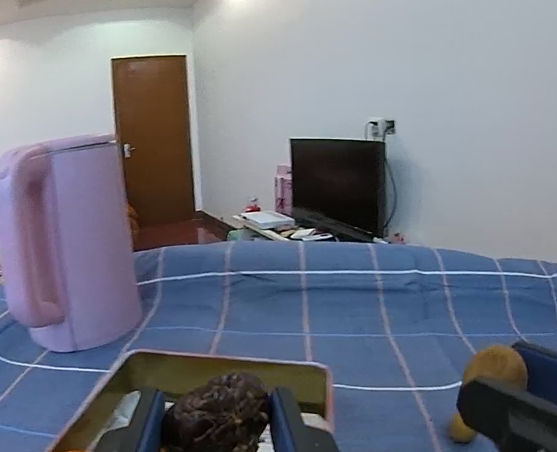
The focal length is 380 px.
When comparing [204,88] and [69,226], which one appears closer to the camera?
[69,226]

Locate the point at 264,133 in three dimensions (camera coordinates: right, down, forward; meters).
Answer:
(-0.088, -0.725, 2.893)

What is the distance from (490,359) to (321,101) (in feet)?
7.344

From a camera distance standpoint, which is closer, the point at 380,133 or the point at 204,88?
the point at 380,133

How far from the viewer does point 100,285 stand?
0.340m

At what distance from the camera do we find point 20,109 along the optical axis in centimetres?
327.8

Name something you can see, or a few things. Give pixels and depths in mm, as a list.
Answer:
- open tin (322, 375): 236 mm
- dark wrinkled fruit (218, 424): 92 mm

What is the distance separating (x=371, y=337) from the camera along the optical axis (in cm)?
37.0

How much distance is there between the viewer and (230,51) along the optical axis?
3.228 meters

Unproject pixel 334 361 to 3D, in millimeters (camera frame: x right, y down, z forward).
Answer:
(54, 120, 325)

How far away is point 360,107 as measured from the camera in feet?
6.259

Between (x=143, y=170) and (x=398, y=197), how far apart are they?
10.592 ft

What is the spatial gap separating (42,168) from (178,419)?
0.903 ft

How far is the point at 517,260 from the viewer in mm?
460

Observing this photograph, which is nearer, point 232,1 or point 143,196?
point 232,1

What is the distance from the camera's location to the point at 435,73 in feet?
4.707

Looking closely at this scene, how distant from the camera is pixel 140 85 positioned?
396.4 cm

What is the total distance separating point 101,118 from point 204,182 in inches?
56.09
